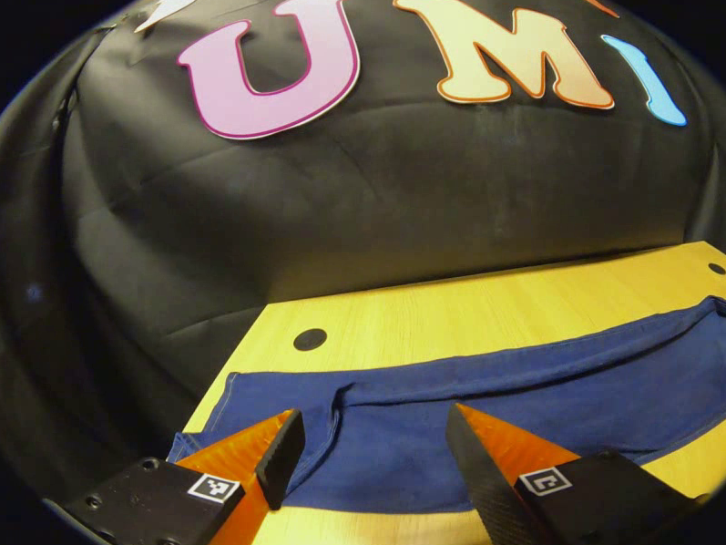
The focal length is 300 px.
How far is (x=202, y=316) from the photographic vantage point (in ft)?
1.874

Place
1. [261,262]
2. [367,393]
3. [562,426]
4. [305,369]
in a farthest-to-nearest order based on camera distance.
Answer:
[261,262] > [305,369] > [367,393] > [562,426]

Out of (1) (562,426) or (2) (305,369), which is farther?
(2) (305,369)

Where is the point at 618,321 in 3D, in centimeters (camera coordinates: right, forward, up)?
(35.6, 28.6, -6.7)

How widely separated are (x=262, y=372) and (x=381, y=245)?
0.938 feet

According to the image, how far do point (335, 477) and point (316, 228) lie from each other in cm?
39.4

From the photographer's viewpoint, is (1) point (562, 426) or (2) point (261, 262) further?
(2) point (261, 262)

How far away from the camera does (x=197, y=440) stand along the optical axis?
0.247m

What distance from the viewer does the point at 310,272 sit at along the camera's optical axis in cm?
51.6

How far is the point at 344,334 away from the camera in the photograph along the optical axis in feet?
1.404

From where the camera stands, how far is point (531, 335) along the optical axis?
0.321m

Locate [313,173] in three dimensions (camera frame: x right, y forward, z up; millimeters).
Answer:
(-74, 413, 170)

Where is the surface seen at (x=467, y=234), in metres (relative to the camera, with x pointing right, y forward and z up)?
(0.167, 0.442, 0.071)

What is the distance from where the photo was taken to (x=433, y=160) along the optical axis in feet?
1.259

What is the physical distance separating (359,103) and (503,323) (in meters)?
0.400

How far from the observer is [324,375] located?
342 mm

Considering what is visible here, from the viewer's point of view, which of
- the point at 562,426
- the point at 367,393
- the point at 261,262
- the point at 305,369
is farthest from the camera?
the point at 261,262

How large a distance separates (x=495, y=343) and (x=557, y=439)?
0.169 m

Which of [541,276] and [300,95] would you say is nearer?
[300,95]

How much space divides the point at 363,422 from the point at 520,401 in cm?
16.0

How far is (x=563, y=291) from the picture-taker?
15.18 inches

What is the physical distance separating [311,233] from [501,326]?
33.2 cm

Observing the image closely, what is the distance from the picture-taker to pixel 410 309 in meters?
0.445
